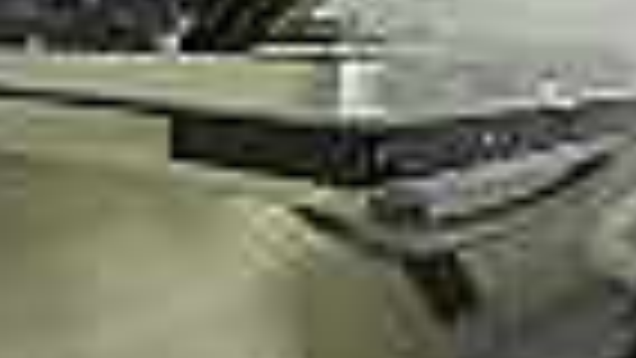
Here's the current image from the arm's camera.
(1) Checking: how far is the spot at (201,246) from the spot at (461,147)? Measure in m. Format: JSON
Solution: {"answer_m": 0.93}
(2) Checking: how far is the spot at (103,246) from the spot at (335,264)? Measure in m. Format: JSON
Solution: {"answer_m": 0.54}
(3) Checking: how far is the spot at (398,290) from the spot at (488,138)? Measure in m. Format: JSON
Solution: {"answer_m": 1.19}
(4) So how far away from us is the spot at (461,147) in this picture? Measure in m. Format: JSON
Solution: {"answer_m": 0.54}
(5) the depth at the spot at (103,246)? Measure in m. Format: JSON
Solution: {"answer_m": 1.25}
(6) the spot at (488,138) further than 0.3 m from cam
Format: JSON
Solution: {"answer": true}
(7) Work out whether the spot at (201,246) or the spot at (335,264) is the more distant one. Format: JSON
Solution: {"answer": "spot at (335,264)"}
